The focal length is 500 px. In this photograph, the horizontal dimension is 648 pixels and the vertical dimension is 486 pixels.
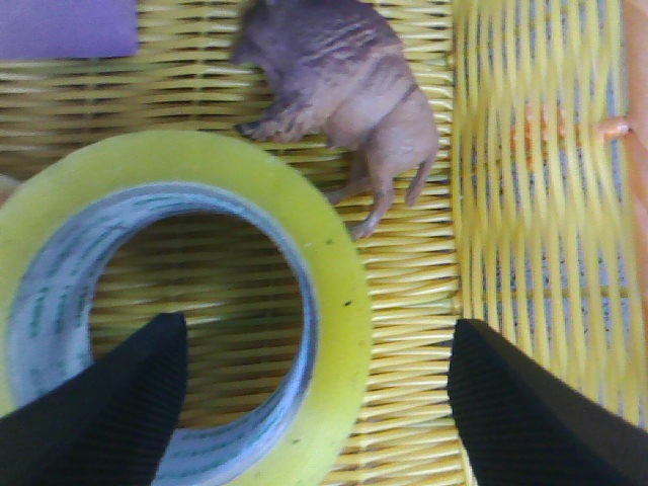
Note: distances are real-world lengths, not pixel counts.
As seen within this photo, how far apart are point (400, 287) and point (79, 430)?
5.37 inches

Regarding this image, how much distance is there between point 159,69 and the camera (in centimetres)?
18.9

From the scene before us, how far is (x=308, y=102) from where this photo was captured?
16.4 cm

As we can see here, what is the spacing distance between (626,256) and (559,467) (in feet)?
0.32

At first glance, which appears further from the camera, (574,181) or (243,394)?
(243,394)

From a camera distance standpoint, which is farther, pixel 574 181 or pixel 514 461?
pixel 574 181

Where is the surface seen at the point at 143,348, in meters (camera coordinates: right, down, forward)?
(-0.033, 0.022, 0.094)

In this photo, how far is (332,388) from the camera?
0.14 m

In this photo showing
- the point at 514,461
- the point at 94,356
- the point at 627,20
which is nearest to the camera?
the point at 514,461

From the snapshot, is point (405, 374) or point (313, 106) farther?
point (405, 374)

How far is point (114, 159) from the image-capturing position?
0.14 meters

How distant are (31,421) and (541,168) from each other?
0.15 meters

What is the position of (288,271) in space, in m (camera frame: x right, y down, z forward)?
(-0.012, 0.015, 0.186)

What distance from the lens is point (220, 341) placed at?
0.18m

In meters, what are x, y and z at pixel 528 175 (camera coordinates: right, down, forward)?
(0.070, -0.019, 0.169)

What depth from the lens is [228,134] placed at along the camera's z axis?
0.19 meters

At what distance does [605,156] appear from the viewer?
0.15 metres

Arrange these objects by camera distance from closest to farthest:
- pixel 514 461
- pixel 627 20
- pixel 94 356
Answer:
1. pixel 514 461
2. pixel 627 20
3. pixel 94 356

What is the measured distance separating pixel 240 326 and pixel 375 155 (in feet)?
0.26

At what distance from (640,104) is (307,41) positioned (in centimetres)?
10.1

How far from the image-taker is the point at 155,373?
89 millimetres

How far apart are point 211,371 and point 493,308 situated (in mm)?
104

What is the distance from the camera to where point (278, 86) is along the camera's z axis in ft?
0.56
